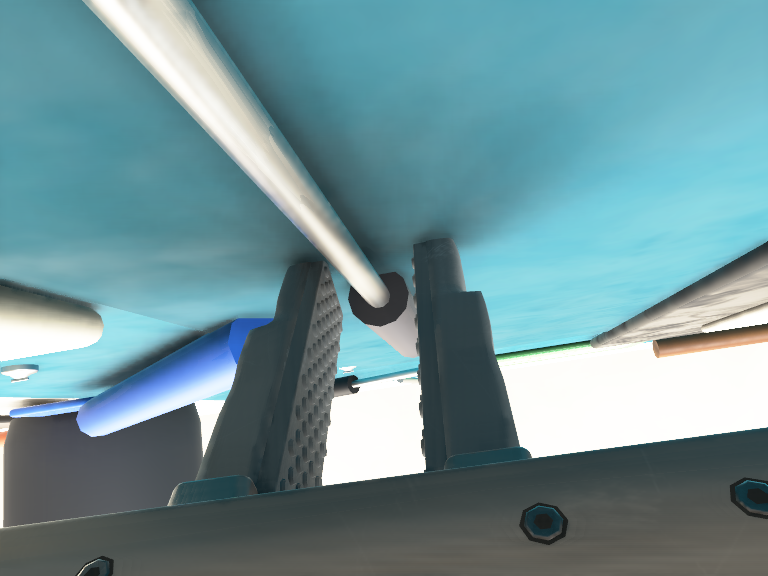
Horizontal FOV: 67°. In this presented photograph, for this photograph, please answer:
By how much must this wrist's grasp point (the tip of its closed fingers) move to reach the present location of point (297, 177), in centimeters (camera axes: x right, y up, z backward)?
(-1.0, 1.3, 7.4)

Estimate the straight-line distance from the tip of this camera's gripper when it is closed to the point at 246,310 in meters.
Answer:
0.059

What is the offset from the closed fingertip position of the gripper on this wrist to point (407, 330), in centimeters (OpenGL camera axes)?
(1.0, -1.7, -3.6)

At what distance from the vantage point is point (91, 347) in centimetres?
23.2

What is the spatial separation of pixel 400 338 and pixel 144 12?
0.159 meters

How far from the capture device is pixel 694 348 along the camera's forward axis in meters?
0.641

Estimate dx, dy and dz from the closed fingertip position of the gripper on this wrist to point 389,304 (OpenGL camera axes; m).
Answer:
(0.004, -0.007, -0.013)

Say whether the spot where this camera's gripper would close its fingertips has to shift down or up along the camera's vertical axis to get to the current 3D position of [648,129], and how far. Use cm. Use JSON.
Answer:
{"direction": "up", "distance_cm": 2.4}

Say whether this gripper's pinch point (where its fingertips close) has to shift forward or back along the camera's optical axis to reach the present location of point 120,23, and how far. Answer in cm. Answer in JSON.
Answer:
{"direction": "back", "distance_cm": 10.8}

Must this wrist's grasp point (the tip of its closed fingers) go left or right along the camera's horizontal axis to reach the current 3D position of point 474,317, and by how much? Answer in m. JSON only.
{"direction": "right", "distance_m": 0.020}

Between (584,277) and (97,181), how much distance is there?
178 millimetres

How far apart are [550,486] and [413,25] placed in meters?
0.052

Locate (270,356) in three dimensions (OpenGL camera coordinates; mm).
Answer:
(-23, -14, -116)

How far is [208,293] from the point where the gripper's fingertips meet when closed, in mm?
49

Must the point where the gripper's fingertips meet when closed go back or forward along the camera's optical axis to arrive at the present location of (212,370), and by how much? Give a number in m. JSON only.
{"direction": "forward", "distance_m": 0.057}

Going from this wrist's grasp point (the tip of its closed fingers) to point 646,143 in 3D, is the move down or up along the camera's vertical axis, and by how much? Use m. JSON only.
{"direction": "up", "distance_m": 0.023}

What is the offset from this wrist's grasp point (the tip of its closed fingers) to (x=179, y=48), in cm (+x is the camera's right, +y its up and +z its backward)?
(-1.6, 1.8, 10.4)

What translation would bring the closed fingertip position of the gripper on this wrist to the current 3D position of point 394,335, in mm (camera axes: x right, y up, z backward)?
(5, -18, -34)

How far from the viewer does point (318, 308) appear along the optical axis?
5.22 inches

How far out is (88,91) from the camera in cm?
6.7
